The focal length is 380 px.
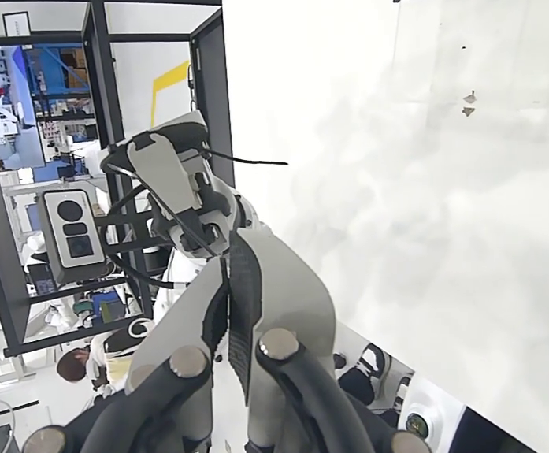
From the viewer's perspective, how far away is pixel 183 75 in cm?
233.3

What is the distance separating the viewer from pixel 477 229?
299 mm

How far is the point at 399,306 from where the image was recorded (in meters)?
0.387

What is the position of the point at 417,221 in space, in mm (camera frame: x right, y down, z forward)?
(125, -2, 348)

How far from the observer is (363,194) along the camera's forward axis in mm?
403

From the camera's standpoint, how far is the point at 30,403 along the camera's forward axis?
13.173 ft

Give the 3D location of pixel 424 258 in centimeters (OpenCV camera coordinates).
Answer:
(13.1, 3.2, 35.0)

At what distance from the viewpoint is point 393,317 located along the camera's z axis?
15.64 inches

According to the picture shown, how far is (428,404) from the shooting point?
0.604 meters

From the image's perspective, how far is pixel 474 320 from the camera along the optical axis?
0.316m

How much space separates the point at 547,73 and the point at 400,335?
26.0cm

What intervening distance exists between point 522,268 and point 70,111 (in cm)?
445.0

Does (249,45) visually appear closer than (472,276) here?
No

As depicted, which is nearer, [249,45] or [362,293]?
[362,293]

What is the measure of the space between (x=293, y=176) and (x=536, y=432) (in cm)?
35.7

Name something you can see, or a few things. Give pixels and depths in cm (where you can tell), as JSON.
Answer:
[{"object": "clear box", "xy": [487, 42]}, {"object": "zip tie", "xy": [256, 161]}, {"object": "tabletop", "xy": [457, 293], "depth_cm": 32.5}]

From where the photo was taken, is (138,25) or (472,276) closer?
(472,276)

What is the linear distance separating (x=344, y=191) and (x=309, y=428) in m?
0.370
